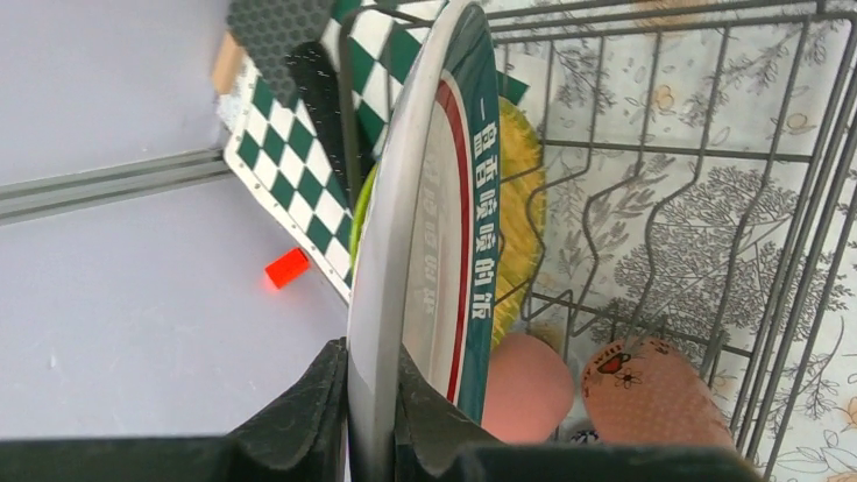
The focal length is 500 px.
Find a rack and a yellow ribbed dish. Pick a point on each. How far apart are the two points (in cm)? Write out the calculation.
Rack: at (800, 176), depth ≈ 25.4 cm
Yellow ribbed dish: at (517, 198), depth ≈ 32.7 cm
Gap across the image ≈ 12.6 cm
Depth gap = 32.7 - 25.4 = 7.3 cm
Total distance = sqrt(gap across the image^2 + depth gap^2) = sqrt(12.6^2 + 7.3^2) = 14.6 cm
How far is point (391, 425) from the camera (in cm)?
8.6
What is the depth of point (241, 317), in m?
0.594
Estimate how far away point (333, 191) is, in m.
0.522
